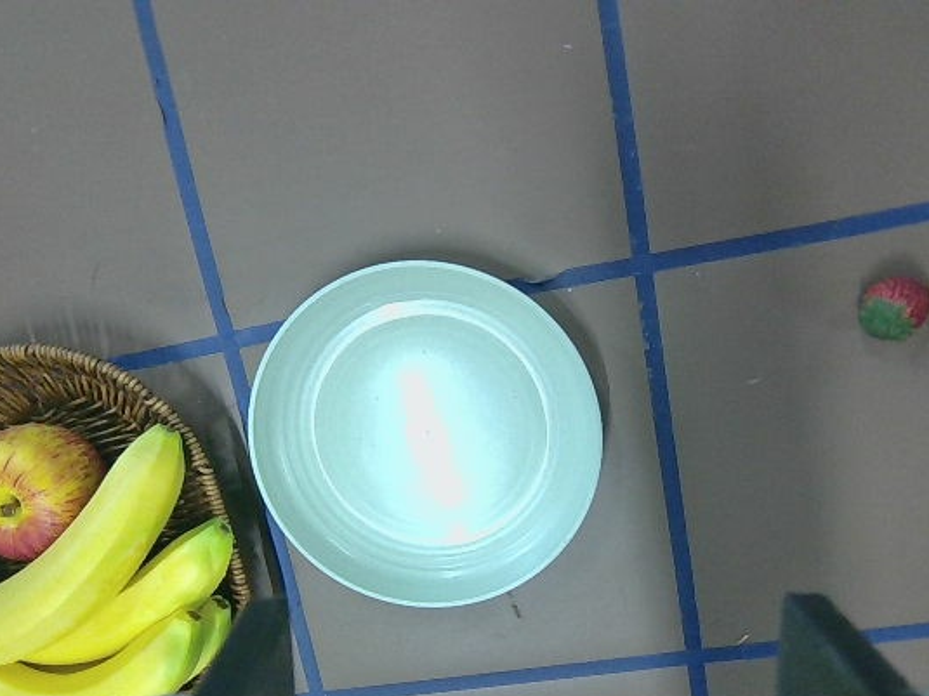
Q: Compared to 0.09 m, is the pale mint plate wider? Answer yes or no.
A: yes
